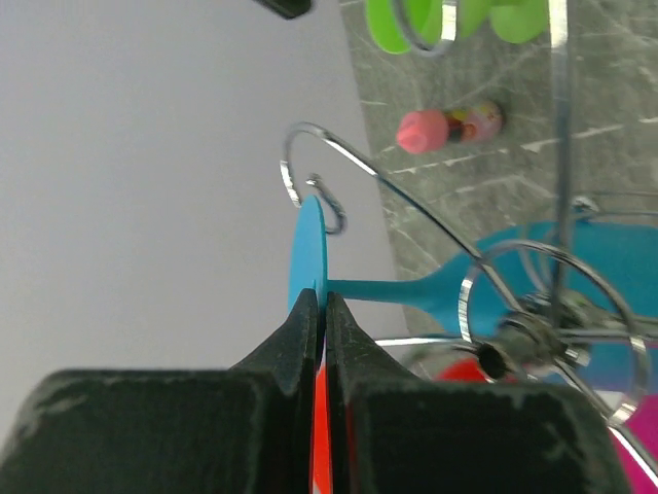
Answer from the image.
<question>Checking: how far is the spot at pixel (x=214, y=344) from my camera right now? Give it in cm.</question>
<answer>55.7</answer>
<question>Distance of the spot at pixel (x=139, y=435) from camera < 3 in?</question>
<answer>yes</answer>
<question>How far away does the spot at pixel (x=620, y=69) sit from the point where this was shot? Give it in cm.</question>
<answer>34.6</answer>
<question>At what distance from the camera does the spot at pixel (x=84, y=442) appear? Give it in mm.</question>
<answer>31</answer>
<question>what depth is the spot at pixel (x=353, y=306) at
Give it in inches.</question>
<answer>26.4</answer>
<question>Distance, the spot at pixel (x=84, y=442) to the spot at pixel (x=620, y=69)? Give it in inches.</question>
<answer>17.8</answer>
